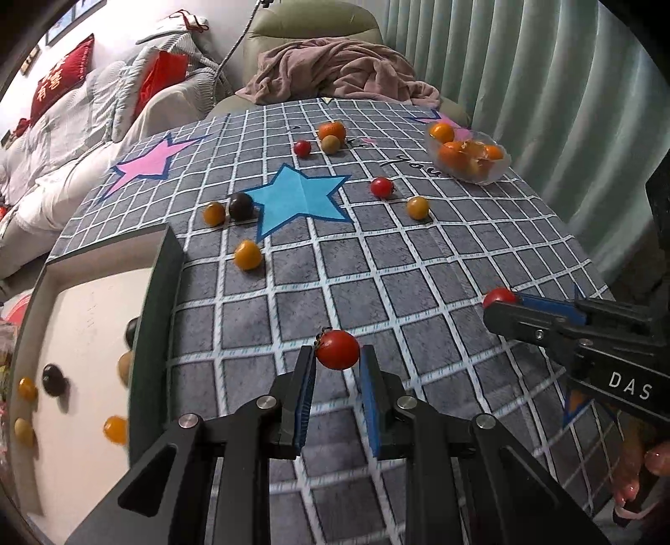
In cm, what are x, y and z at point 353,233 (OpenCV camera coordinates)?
(1.3, -4.5, 21.7)

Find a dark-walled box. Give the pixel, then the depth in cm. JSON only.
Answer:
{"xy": [161, 293], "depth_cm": 15.5}

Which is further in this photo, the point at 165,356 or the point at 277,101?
the point at 277,101

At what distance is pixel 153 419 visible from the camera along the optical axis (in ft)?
0.36

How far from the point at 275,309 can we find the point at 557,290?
267mm

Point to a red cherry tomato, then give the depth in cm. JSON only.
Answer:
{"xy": [337, 349], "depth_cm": 11.6}

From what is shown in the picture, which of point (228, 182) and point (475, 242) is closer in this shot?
point (475, 242)

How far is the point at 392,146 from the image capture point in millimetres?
336

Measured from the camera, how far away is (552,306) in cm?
11.6

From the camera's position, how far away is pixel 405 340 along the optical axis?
0.16m

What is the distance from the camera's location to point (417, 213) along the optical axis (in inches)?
8.90

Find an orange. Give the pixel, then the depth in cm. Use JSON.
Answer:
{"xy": [332, 130], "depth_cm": 30.2}

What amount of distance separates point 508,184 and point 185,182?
45.3 cm

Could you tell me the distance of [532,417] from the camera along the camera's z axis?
0.411ft

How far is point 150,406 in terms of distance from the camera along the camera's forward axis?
0.370 feet

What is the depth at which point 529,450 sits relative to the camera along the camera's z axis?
111 mm

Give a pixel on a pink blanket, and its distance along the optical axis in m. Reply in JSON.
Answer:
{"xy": [339, 69], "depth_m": 0.676}

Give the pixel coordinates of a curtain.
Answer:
[544,84]

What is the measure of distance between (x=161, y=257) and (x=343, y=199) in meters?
0.18

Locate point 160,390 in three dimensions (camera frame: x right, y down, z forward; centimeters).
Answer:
(-11.5, 6.7, 12.9)

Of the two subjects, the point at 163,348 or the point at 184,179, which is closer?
the point at 163,348

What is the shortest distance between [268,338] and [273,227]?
106mm
